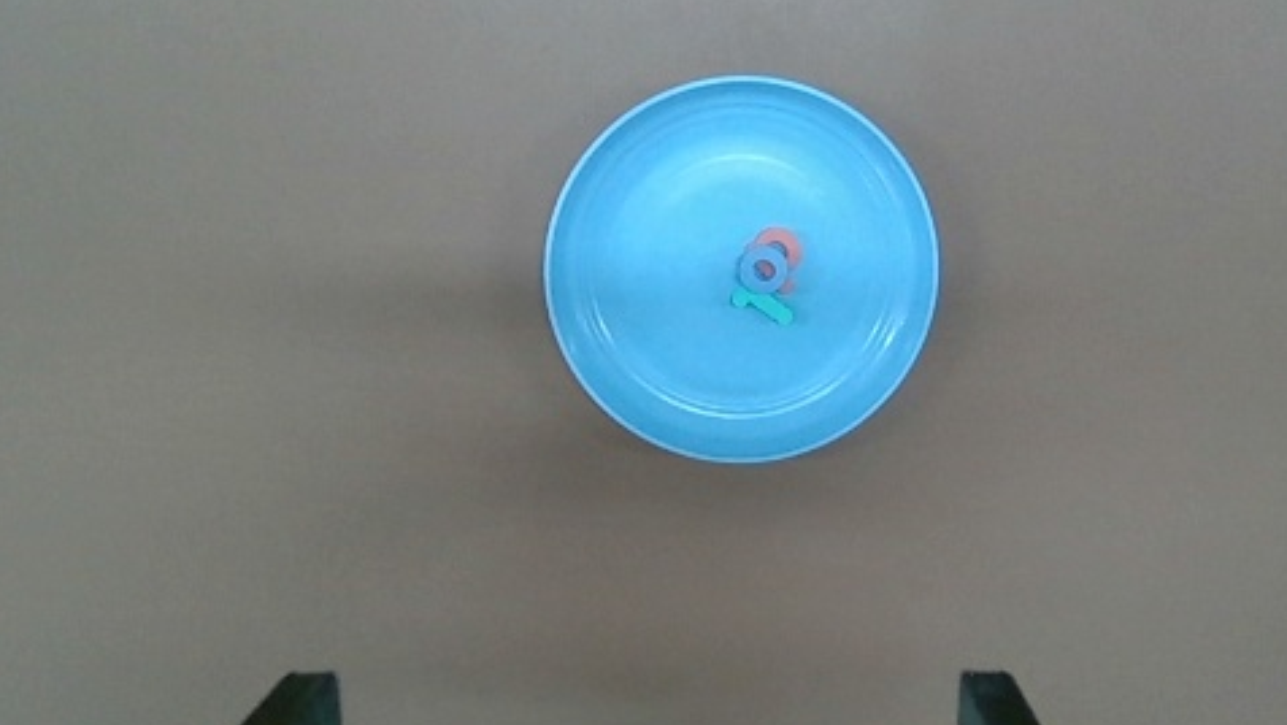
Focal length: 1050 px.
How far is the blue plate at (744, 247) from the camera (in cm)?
52.8
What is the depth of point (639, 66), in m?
0.527
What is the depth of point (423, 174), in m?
0.536
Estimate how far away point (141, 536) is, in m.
0.575
